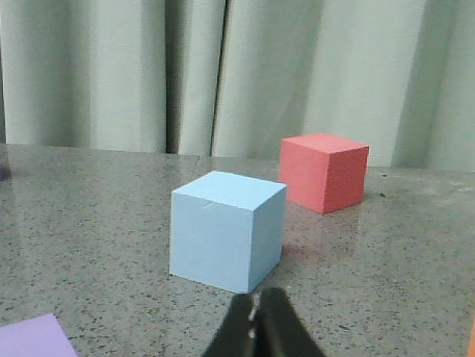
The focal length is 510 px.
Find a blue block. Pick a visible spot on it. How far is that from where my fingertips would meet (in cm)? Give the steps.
Where the fingertips would meet: pixel (269, 330), depth ≈ 11.7 cm
Blue block: pixel (226, 228), depth ≈ 32.7 cm
Forward = object depth - fingertip depth = 32.7 - 11.7 = 21.0 cm
Right of the fingertips ≈ -2.3 cm
Down from the fingertips ≈ -0.7 cm
Total distance = √(forward² + right² + down²) = √(21.0² + (-2.3)² + (-0.7)²) = 21.1 cm
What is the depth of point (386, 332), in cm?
30.4
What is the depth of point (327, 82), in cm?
63.9
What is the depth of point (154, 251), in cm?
38.5
